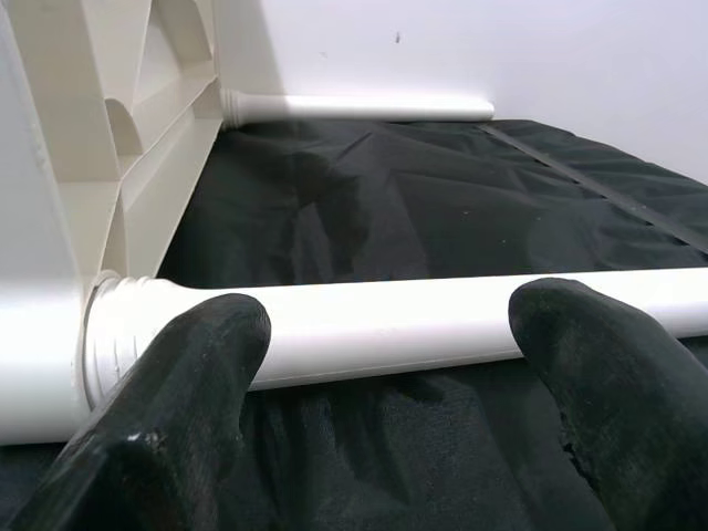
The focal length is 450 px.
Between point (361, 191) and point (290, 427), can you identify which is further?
point (361, 191)

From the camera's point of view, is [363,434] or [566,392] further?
[363,434]

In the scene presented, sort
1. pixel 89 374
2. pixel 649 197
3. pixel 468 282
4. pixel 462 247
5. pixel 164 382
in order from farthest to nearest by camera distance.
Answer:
pixel 649 197 → pixel 462 247 → pixel 468 282 → pixel 89 374 → pixel 164 382

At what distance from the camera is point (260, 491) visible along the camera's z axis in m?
0.126

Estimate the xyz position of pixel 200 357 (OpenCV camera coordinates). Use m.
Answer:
(-0.023, 0.015, 0.069)

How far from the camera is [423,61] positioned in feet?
1.896

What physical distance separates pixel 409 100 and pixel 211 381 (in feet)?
1.914

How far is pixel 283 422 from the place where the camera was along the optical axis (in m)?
0.144

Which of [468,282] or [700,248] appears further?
[700,248]

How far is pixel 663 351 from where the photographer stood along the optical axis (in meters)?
0.065

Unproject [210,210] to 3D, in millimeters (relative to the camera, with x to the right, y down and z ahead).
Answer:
(-96, -32, 300)

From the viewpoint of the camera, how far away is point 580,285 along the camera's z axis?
0.284 ft

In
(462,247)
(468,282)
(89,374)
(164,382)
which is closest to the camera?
(164,382)

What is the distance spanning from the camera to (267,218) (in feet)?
0.950

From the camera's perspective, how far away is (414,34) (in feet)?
1.849

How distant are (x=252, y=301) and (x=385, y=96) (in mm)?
549

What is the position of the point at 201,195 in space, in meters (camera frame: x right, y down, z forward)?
(-0.111, -0.047, 0.327)

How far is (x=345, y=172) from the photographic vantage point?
0.385m

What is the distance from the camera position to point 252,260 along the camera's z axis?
24.0 cm

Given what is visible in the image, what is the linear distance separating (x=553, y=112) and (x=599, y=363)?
638 mm

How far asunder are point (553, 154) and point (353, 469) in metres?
0.500

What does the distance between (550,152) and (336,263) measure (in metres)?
0.407

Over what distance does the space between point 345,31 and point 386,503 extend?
554 mm
